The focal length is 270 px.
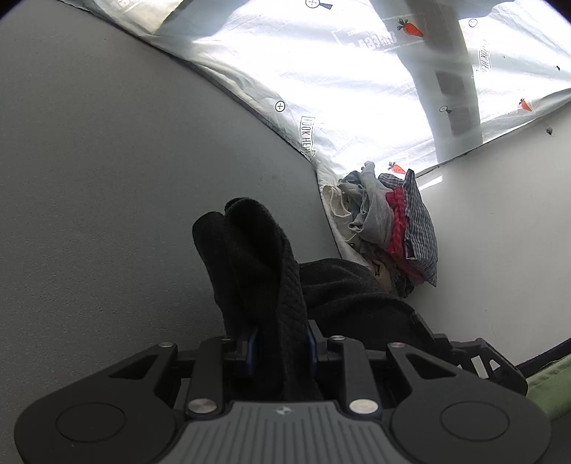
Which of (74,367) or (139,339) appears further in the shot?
(139,339)

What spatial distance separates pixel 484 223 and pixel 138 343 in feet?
3.01

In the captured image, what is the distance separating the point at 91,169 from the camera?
202 millimetres

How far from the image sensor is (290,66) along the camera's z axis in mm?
520

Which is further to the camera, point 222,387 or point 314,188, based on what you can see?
point 314,188

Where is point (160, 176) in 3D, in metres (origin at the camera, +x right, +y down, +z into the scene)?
(-0.136, -0.064, 0.276)

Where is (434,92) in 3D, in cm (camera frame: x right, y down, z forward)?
(39.1, -38.0, 58.0)

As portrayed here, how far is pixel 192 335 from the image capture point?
218 mm

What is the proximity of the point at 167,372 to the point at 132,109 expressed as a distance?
0.32 m

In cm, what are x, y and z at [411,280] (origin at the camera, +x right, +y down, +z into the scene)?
(33.8, 12.1, 66.8)

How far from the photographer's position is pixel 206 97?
443 millimetres

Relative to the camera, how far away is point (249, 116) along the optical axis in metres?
0.56

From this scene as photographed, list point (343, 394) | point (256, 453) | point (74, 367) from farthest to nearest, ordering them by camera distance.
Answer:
point (74, 367) > point (343, 394) > point (256, 453)

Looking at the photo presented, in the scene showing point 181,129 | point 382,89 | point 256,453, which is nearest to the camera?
point 256,453

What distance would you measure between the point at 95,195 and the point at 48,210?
0.05 m

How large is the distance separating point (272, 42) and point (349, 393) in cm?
57.7

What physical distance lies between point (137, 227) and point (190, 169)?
125 mm

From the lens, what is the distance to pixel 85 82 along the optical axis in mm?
225

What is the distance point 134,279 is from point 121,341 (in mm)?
54

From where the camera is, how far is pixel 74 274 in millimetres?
155

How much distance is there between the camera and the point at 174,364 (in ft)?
0.27

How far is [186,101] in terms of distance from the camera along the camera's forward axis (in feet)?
1.26

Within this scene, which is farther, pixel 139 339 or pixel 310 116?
pixel 310 116
